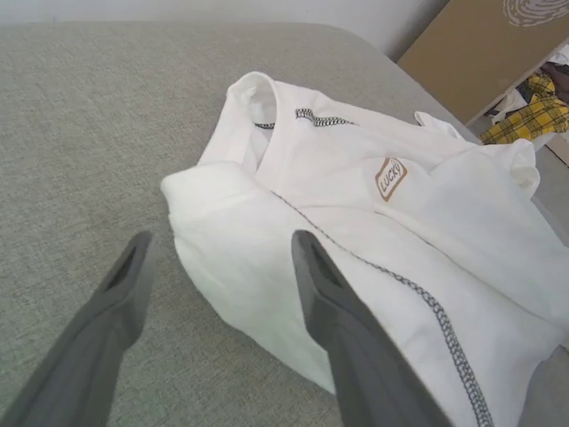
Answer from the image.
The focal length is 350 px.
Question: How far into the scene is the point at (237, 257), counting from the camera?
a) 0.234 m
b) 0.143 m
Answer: b

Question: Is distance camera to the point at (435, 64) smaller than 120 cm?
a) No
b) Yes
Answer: b

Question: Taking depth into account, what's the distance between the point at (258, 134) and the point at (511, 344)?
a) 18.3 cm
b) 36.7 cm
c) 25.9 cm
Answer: a

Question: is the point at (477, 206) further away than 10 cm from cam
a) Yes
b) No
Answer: a

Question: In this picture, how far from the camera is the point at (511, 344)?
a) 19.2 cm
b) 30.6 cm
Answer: a

